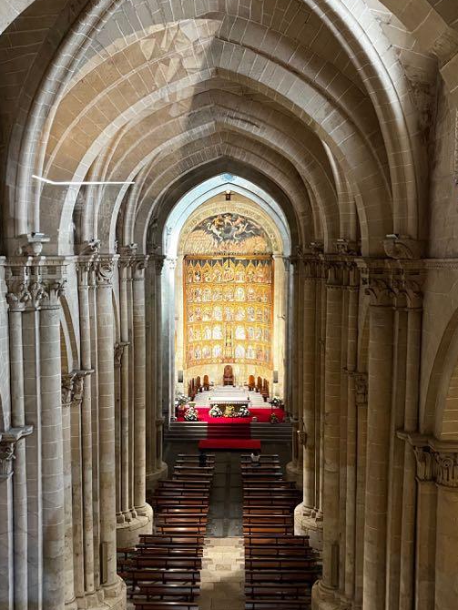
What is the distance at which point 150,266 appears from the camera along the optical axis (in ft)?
88.9

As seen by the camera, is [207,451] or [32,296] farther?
[207,451]

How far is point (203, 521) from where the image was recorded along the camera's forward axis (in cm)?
2168

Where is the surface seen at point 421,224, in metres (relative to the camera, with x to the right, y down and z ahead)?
(2.72, -1.15, 10.23)

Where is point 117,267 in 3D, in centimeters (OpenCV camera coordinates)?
(-315, -106, 2001)

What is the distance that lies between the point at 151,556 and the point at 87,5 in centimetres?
1448

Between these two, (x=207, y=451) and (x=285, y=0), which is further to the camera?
(x=207, y=451)

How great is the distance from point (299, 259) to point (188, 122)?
390 inches

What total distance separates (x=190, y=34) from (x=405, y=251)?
562cm

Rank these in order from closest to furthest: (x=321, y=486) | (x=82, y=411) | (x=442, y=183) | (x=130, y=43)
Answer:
(x=442, y=183)
(x=130, y=43)
(x=82, y=411)
(x=321, y=486)

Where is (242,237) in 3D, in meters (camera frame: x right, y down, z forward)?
(0.77, -3.89, 41.02)

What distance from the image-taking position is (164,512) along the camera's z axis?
73.3ft

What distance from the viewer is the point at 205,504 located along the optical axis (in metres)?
23.0

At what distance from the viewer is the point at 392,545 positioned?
1076 centimetres

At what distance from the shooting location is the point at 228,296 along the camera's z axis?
4179cm

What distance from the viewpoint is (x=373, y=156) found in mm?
11448

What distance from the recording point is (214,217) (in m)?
40.3

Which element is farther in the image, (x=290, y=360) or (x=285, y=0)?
(x=290, y=360)

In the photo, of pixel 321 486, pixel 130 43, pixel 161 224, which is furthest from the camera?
pixel 161 224

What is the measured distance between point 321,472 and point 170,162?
1007 centimetres

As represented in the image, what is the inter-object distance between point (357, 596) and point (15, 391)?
9.33m

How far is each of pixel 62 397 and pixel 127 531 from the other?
277 inches

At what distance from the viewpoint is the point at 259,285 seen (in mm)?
41681
